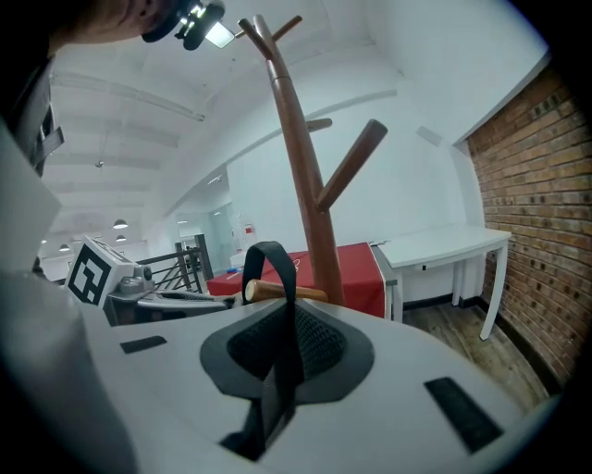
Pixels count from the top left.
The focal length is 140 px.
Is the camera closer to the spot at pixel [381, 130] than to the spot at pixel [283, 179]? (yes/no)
Yes.
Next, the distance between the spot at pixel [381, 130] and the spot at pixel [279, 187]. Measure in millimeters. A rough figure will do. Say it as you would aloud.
One thousand four hundred thirty-six millimetres.
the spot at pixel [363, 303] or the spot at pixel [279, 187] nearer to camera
The spot at pixel [363, 303].
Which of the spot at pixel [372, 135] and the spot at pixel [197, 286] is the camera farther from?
The spot at pixel [197, 286].
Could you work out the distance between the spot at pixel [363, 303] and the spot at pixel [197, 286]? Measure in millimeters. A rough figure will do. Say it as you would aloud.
Two thousand eight hundred thirty-four millimetres.
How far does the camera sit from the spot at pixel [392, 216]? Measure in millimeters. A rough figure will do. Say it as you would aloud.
One thousand thirty-six millimetres.
